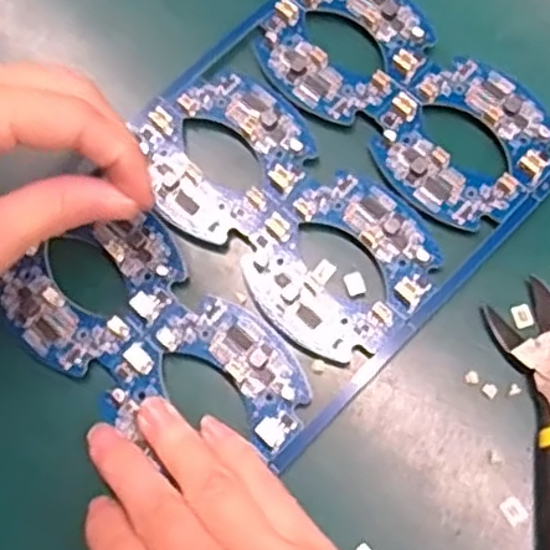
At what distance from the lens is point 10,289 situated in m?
0.290

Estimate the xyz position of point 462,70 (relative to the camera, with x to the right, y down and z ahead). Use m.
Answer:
(0.076, -0.083, 0.309)

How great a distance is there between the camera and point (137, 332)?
0.282 metres

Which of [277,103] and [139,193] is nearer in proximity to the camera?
[139,193]

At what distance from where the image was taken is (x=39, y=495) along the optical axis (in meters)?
0.275

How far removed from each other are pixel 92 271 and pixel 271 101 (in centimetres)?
9.7

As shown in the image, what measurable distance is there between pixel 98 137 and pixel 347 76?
117mm

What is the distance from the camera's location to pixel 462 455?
0.268 m

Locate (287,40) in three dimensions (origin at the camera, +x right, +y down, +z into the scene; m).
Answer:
(0.005, -0.096, 0.317)

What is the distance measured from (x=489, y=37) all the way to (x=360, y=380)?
154mm

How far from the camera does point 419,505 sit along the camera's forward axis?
26.4cm

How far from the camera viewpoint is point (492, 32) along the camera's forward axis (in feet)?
1.050

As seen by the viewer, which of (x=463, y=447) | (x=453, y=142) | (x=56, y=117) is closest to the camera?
(x=56, y=117)

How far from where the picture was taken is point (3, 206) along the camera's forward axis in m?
0.240

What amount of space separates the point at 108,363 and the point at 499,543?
0.150 m

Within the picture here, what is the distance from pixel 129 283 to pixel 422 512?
0.133m

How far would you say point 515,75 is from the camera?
0.309m

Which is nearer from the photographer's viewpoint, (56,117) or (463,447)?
(56,117)

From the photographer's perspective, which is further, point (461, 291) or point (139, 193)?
point (461, 291)

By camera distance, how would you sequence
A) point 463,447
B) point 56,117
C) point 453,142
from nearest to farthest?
point 56,117, point 463,447, point 453,142

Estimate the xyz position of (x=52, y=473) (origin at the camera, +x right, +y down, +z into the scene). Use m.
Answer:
(-0.078, 0.070, 0.276)

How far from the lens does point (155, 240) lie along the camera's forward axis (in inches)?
11.57

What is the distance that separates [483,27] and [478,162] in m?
0.065
